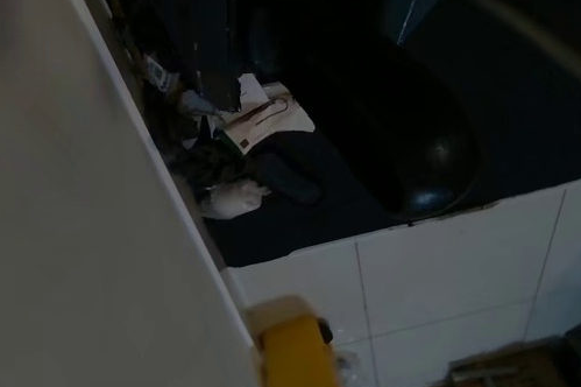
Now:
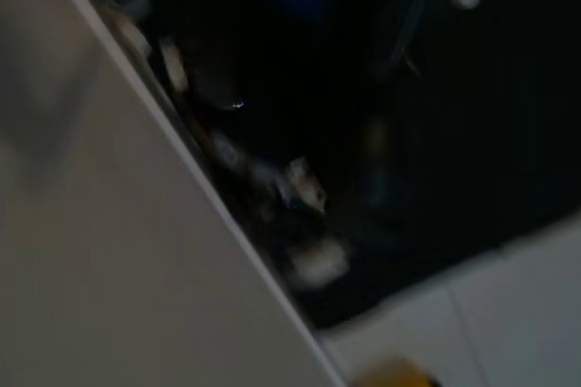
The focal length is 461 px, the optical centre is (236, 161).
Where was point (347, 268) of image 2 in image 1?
[258, 205]
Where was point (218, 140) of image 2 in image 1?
[147, 55]
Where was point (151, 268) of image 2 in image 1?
[11, 164]
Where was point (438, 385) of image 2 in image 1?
[326, 325]
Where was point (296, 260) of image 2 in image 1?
[211, 189]
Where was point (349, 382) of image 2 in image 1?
[243, 309]
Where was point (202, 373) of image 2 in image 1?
[40, 267]
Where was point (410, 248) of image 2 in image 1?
[324, 201]
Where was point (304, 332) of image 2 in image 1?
[206, 256]
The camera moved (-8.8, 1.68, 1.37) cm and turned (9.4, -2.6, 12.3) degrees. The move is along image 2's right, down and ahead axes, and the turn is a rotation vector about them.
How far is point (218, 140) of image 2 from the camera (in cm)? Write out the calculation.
Match in image 1: (147, 55)
Lens distortion: small
Without the rotation = (147, 55) rotated by (-9.4, 2.6, -12.3) degrees = (158, 151)
Shift in x = 158 - 218 = -60 px
Pixels from centre = 158 - 236 = -78 px
Depth = (focal length · move right - pixels from centre · move ahead) / shift = (461 · (-8.8) - (-78) · 1.37) / (-60) = (-4056.8 - (-106.86)) / (-60) = -3949.94 / (-60) = 65.8 cm
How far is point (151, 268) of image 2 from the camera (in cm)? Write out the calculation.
Match in image 1: (11, 164)
Lens distortion: small
Without the rotation = (11, 164) rotated by (-9.4, 2.6, -12.3) degrees = (45, 285)
Shift in x = 45 - 151 = -106 px
Pixels from centre = 45 - 236 = -191 px
Depth = (focal length · move right - pixels from centre · move ahead) / shift = (461 · (-8.8) - (-191) · 1.37) / (-106) = (-4056.8 - (-261.67)) / (-106) = -3795.13 / (-106) = 35.8 cm
